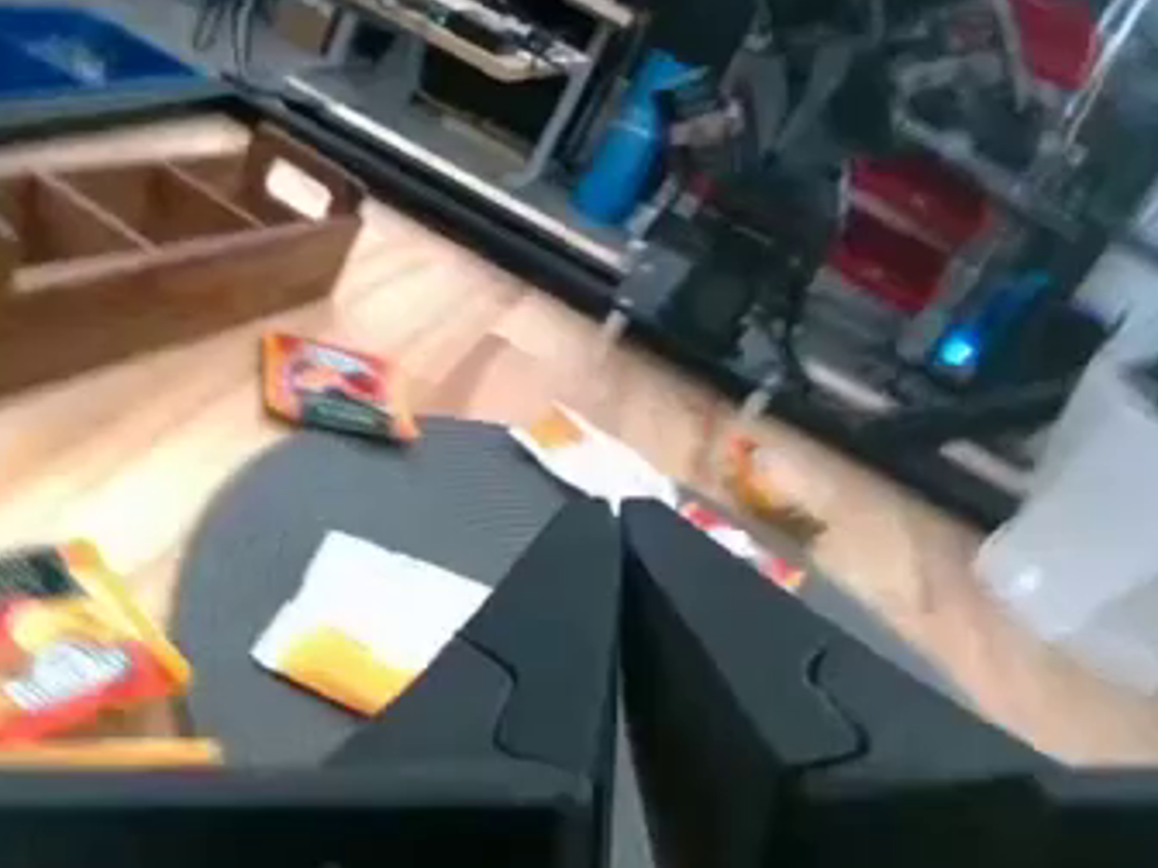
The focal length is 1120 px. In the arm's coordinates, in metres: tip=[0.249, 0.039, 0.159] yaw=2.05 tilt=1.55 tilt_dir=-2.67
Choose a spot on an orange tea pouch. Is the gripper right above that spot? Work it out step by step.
Orange tea pouch: at (22, 638)
Where the gripper would land: below the image
Gap right in the image ≈ -0.075 m
Gap up in the image ≈ 0.149 m
Image right, in the arm's axes = (cos(yaw), sin(yaw)) = (cos(2.05), sin(2.05)) = (-0.461, 0.887)
Image up, in the arm's axes = (-sin(yaw), cos(yaw)) = (-0.887, -0.461)
Move = gap right * image right + gap up * image up = -0.075 * (-0.461, 0.887) + 0.149 * (-0.887, -0.461) = (-0.098, -0.135) m
Goal = tip + move = (0.249, 0.039) + (-0.098, -0.135) = (0.151, -0.096) m
Distance to move = sqrt((-0.098)^2 + (-0.135)^2) = 0.167 m
Lined up (within 0.02 m)? 0.167 >= 0.02, so no
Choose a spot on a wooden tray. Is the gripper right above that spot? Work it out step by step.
Wooden tray: at (22, 277)
Where the gripper would land: below the image
Gap right in the image ≈ -0.134 m
Gap up in the image ≈ 0.254 m
Image right, in the arm's axes = (cos(yaw), sin(yaw)) = (cos(2.05), sin(2.05)) = (-0.461, 0.887)
Image up, in the arm's axes = (-sin(yaw), cos(yaw)) = (-0.887, -0.461)
Move = gap right * image right + gap up * image up = -0.134 * (-0.461, 0.887) + 0.254 * (-0.887, -0.461) = (-0.164, -0.236) m
Goal = tip + move = (0.249, 0.039) + (-0.164, -0.236) = (0.085, -0.197) m
Distance to move = sqrt((-0.164)^2 + (-0.236)^2) = 0.287 m
Lined up (within 0.02 m)? 0.287 >= 0.02, so no
